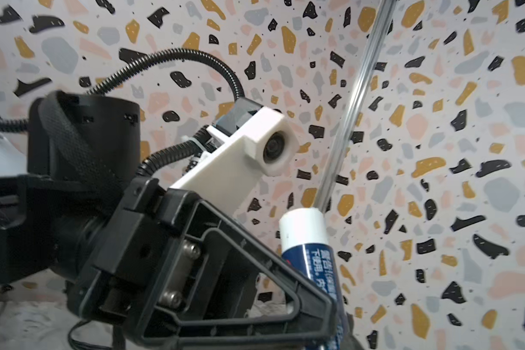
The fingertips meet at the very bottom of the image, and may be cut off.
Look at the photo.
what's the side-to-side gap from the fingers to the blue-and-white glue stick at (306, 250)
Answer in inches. 0.9 inches to the right.
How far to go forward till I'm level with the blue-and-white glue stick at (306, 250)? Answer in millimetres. Looks like 43 millimetres.
